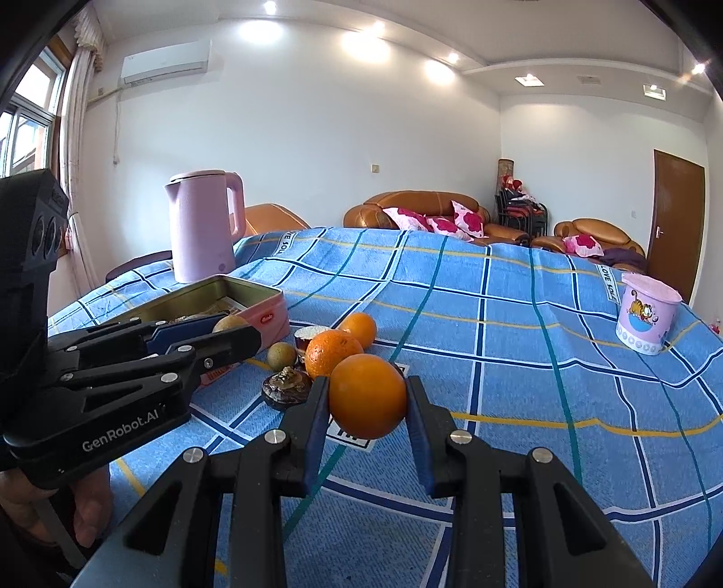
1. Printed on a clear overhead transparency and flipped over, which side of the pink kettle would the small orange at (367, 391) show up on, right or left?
left
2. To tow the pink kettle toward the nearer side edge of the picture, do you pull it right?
no
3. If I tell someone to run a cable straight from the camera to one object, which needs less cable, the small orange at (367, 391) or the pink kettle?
the small orange
